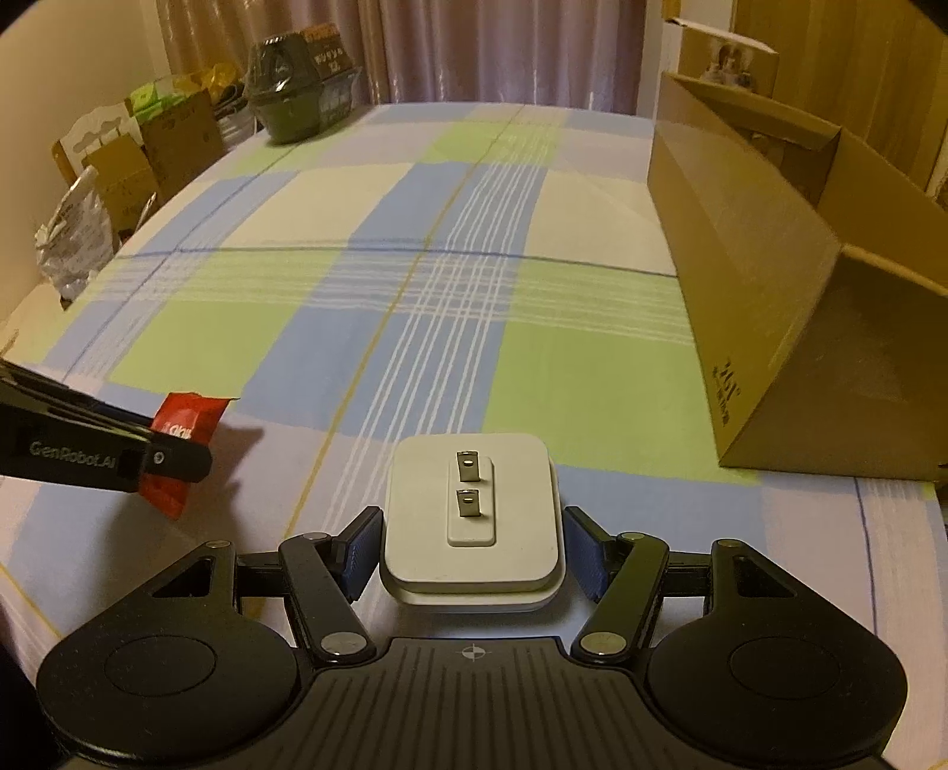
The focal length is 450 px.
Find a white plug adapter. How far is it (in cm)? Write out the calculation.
Position in the image: (472, 506)
Opposite edges: (386, 522), (561, 522)
Span in pixels = 561 - 386 = 175 px
Real span ≈ 5.1 cm
Distance from the camera = focal length · real span / span in pixels = 450 · 5.1 / 175 = 13.1 cm
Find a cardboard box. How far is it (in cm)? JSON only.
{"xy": [817, 295], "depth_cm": 11.3}
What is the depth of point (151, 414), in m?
0.24
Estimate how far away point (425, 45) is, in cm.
109.5
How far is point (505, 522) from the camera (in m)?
0.12
